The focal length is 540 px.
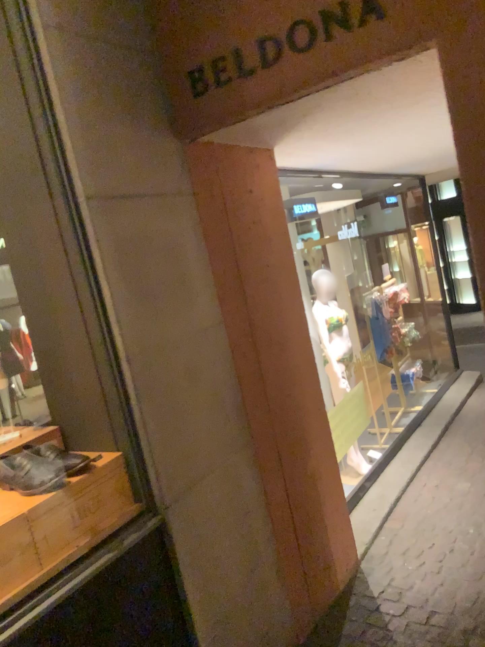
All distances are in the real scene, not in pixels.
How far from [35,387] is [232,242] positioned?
0.94 metres

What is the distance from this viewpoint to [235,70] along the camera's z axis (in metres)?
1.85

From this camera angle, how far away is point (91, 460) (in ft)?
5.52

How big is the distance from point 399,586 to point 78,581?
1707 millimetres

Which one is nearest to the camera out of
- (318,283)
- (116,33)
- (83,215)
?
(83,215)

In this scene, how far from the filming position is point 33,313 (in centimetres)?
185

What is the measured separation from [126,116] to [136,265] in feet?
1.65

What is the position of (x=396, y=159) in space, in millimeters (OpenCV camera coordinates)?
(1097, -1110, 3824)

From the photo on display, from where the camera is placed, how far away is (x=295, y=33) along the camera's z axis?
172 centimetres

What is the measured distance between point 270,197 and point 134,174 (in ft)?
2.84

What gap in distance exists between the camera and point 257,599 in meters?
2.07

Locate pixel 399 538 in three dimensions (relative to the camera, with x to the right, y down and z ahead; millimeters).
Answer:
(872, 1225, 2990)

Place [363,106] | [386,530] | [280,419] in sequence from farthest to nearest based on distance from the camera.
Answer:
[386,530]
[280,419]
[363,106]

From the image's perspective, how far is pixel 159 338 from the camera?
1.79 metres

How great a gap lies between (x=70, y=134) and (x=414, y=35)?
1048 mm

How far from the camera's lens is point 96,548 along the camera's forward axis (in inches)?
61.7

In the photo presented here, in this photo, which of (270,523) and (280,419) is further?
(280,419)

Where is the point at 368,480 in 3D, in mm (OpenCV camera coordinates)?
(883, 1133, 3748)

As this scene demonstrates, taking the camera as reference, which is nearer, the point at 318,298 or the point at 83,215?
the point at 83,215

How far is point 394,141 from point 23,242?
2.15 metres

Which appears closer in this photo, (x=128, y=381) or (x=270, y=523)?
(x=128, y=381)

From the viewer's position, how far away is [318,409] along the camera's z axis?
2.63 m

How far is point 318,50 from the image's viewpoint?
1.70 m
